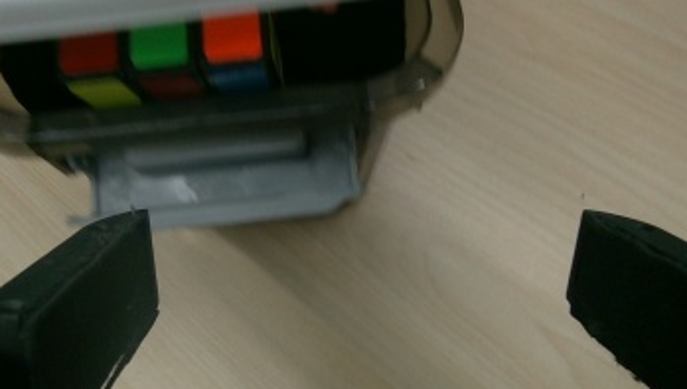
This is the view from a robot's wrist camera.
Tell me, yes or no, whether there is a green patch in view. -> Yes, there is a green patch in view.
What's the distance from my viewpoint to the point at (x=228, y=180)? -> ~178 mm
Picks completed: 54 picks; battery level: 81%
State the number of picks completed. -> 54 picks
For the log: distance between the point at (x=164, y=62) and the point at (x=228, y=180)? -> ~56 mm
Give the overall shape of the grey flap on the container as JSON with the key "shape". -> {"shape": "roughly rectangular"}
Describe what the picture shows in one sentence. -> Two dark gripper fingers are open above a light wood-grain surface, near a translucent container with a grey flap and brightly coloured squares on black visible inside it.
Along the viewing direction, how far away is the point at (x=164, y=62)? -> ~136 mm
